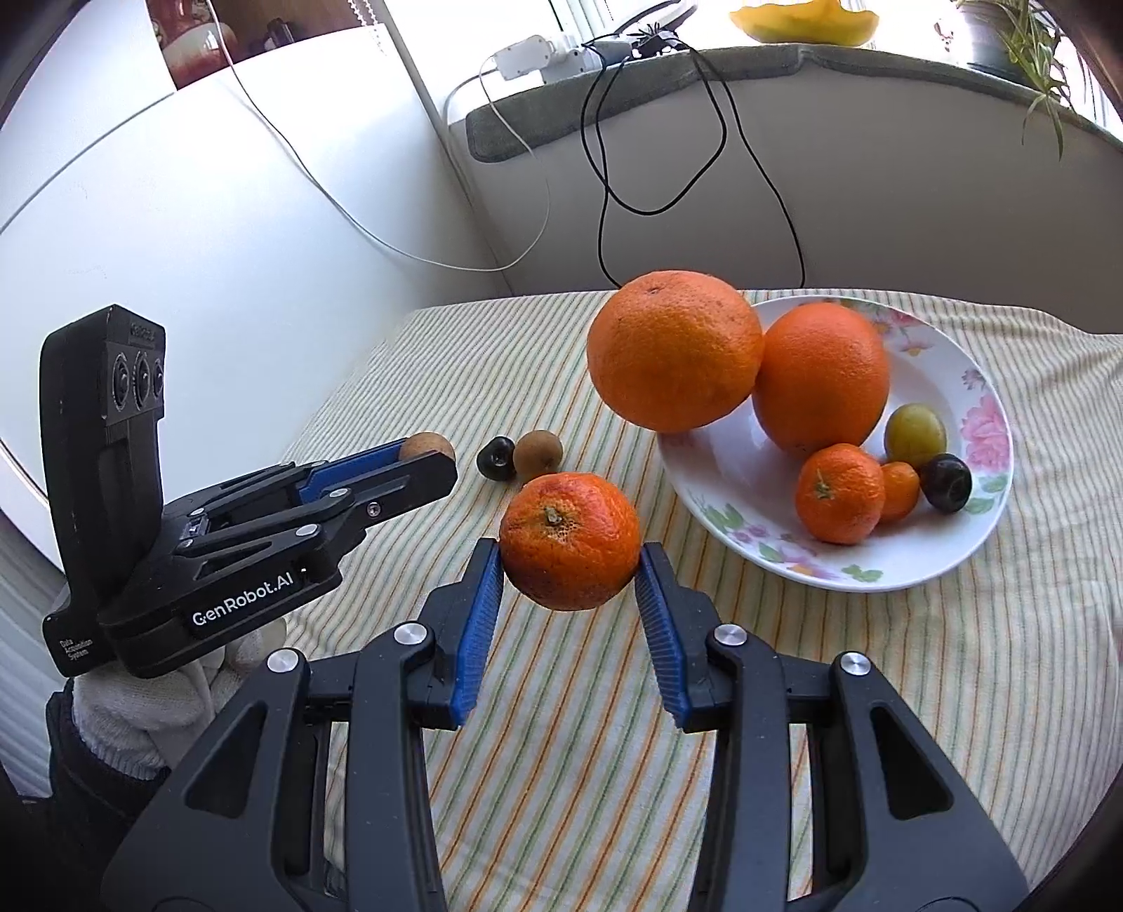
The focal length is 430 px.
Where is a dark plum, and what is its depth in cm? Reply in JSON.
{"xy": [496, 459], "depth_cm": 24.1}
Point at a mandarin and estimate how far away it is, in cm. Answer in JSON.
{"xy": [570, 540], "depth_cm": 10.3}
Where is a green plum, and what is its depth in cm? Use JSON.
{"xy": [914, 436], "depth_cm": 14.1}
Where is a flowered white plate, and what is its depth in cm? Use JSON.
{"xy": [738, 483], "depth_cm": 17.9}
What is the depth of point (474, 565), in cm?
10.5
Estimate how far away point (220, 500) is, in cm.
14.1
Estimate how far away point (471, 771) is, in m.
0.14
